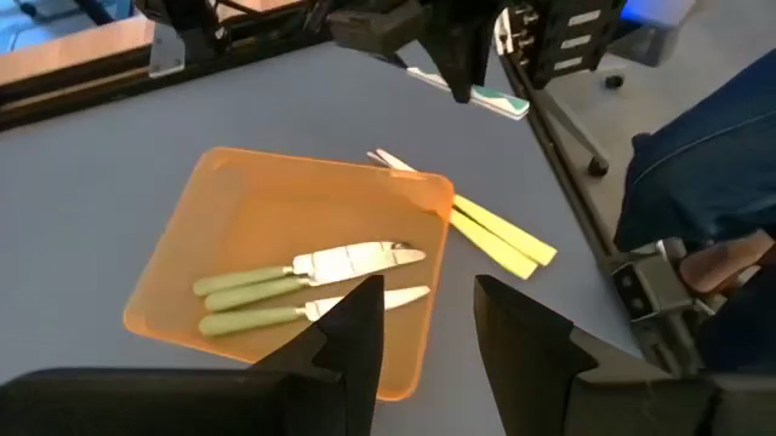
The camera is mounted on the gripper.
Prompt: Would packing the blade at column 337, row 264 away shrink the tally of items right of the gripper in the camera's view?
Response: No.

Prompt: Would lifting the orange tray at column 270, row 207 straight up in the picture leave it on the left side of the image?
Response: Yes.

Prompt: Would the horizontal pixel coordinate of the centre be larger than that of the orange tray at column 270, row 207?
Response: Yes.

